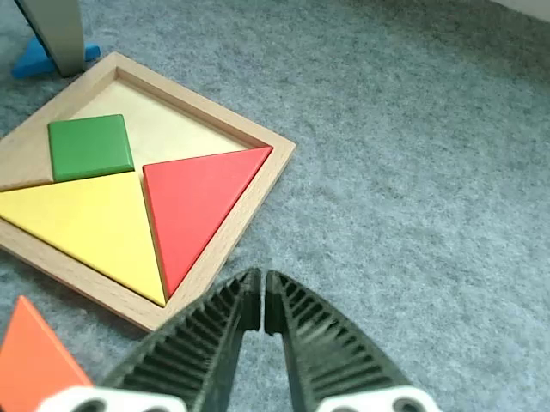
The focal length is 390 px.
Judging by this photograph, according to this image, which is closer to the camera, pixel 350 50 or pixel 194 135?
pixel 194 135

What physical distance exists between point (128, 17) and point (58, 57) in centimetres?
7.2

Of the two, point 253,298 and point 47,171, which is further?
point 47,171

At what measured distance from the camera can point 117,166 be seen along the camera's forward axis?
18.6 cm

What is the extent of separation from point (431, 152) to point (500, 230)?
0.062 meters

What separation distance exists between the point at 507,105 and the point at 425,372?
8.36 inches

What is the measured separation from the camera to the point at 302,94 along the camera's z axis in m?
0.252

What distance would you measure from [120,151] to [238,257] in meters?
0.078

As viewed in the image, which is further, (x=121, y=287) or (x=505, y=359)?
(x=505, y=359)

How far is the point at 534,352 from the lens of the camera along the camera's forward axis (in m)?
0.190

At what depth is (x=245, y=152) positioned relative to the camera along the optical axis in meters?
0.206

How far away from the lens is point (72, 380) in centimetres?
14.0

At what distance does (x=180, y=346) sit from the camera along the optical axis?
89 mm

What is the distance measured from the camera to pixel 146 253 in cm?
16.9

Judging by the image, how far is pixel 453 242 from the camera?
0.707 ft

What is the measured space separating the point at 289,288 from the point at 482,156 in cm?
19.6

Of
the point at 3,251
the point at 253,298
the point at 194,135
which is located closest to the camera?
the point at 253,298

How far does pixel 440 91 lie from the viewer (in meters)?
0.280

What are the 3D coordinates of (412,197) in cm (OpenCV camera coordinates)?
(7.4, -0.5, 22.6)

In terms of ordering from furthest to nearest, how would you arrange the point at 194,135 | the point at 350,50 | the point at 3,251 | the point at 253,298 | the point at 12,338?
1. the point at 350,50
2. the point at 194,135
3. the point at 3,251
4. the point at 12,338
5. the point at 253,298

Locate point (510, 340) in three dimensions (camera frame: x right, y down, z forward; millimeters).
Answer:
(110, 66, 192)

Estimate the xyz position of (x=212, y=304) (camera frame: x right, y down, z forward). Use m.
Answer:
(-0.020, 0.027, 0.106)

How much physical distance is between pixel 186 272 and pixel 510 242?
0.181 m
